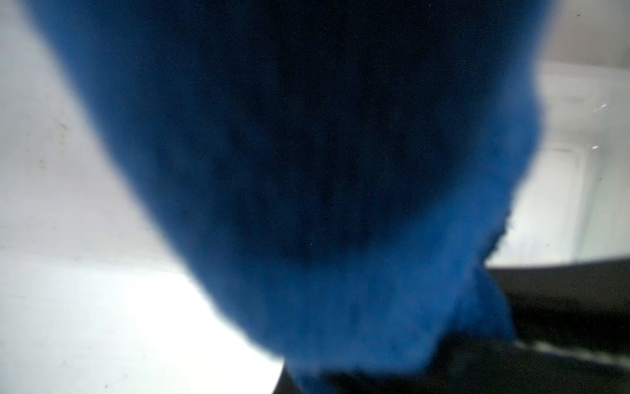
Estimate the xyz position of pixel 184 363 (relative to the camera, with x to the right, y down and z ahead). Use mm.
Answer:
(-74, 92, 127)

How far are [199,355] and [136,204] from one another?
0.288 ft

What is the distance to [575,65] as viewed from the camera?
163 mm

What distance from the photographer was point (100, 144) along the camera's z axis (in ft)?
0.343

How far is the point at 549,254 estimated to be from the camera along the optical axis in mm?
181

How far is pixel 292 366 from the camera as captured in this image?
6.6 centimetres

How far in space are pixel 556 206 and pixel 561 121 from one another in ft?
0.203

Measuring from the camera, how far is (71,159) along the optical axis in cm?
10.3

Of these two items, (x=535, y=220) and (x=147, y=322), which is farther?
(x=535, y=220)

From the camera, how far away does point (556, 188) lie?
174mm

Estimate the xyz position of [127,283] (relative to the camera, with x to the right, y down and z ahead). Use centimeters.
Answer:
(-9.7, 4.4, 11.5)

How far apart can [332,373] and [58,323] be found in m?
0.141

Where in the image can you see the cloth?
[306,170]

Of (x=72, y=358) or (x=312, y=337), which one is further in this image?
(x=72, y=358)

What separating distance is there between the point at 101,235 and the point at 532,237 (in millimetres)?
286

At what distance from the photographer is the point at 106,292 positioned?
11.3 cm

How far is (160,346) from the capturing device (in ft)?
0.402
